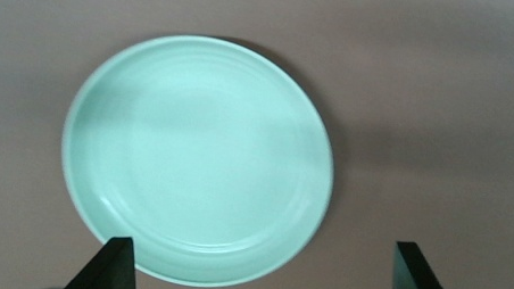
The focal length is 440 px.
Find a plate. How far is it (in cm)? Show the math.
Pixel: (196, 153)
Opposite edges: (63, 160), (331, 160)
Size in the image = 331 - 63 = 268 px
Real size ≈ 19.9 cm
Distance from the camera = focal length · real size / size in the image = 440 · 19.9 / 268 = 32.7 cm
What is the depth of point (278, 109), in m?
0.333
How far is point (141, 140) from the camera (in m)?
0.345
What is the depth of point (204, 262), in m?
0.359
